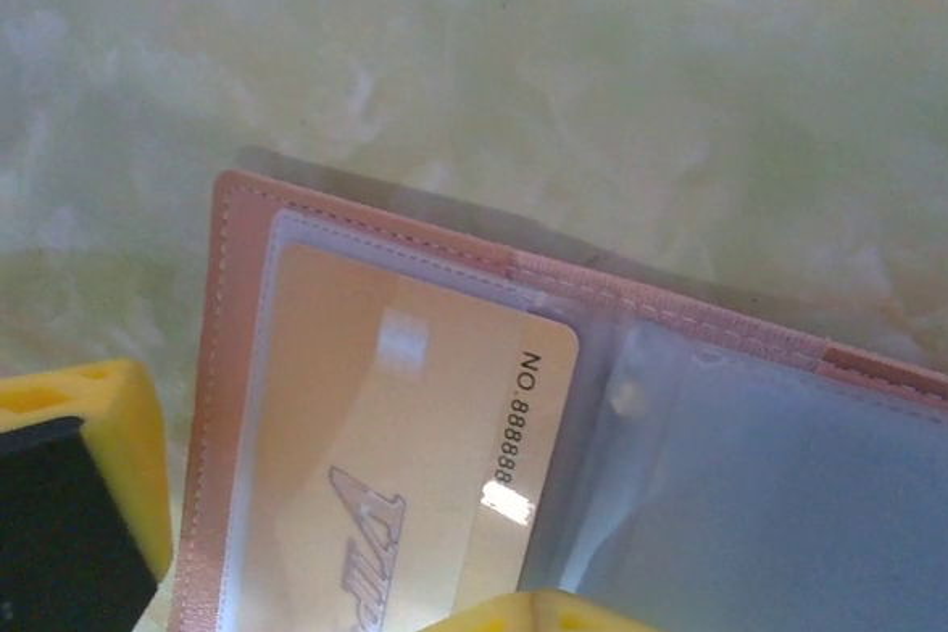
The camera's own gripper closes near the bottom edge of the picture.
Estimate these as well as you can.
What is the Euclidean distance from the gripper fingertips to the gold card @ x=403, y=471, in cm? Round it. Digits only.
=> 3
